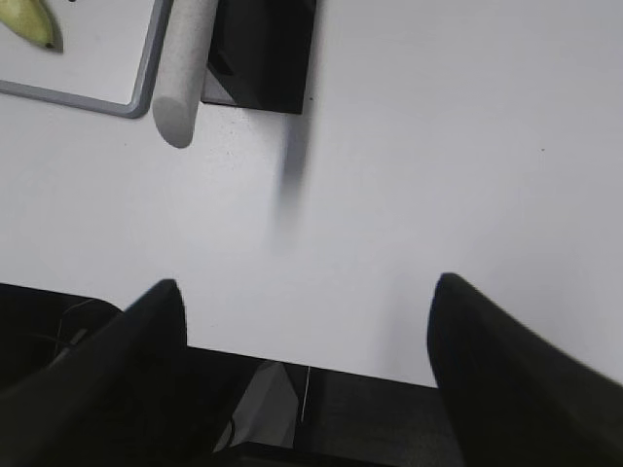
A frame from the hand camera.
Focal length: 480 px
Prompt: How far away from the viewer does point (x=539, y=181) sit (cm)?
Response: 35.0 cm

Prompt: Looking at this photo, what's the depth of point (x=165, y=182) (cm)?
Response: 36.9 cm

Prompt: Tell me the distance between the camera and the point at (x=261, y=54). Use cm.
Response: 33.5 cm

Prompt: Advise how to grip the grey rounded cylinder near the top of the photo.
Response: Close the gripper's fingers across its narrow width, keeping clear of the objects on either side.

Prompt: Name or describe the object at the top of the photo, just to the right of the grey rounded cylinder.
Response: A black box-like object

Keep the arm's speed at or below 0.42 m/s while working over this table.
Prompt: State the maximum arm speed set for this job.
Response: 0.42 m/s

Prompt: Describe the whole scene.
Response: A white tabletop fills most of the view, with a grey-rimmed tray holding a yellow-green item, a grey rounded cylinder and a black box-like object near the top left. Most of the table is empty. Two dark, blurry gripper fingers reach in from the bottom, and the area beyond the table's lower edge is dark.

Prompt: Answer this for the image: point (x=395, y=30) closer to the camera than point (x=173, y=315)? (yes/no)
Response: No

